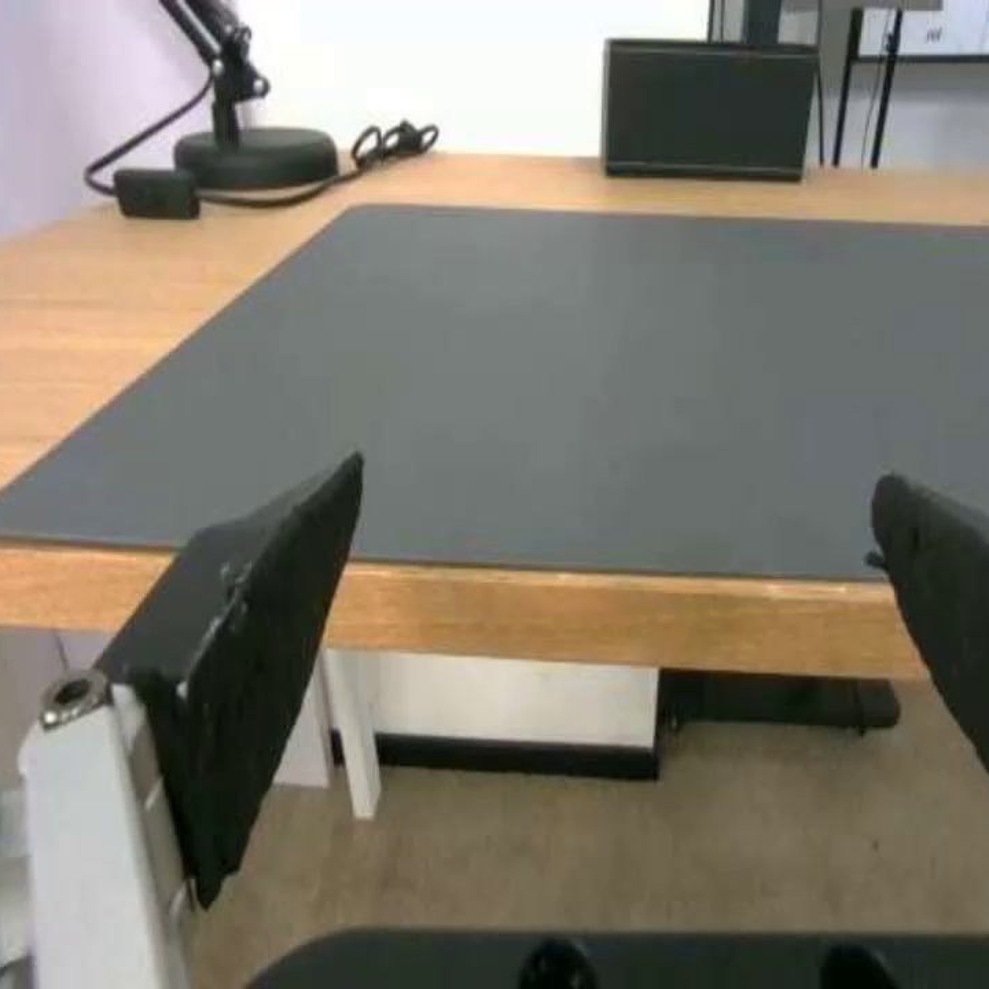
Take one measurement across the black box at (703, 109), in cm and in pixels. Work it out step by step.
Physical span ≈ 20.3 cm
Edge pixels: (603, 107), (809, 113)
Span in the image = √((809 − 603)² + (113 − 107)²) = 206 px
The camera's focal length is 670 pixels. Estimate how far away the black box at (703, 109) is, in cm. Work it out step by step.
Depth = focal length × physical span / span in the image = 670 × 20.3 / 206 = 66.0 cm
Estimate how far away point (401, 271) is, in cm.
41.4
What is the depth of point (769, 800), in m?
1.122
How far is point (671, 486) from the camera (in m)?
0.234
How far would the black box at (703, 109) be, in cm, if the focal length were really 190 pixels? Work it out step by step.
Depth = focal length × physical span / span in the image = 190 × 20.3 / 206 = 18.7 cm
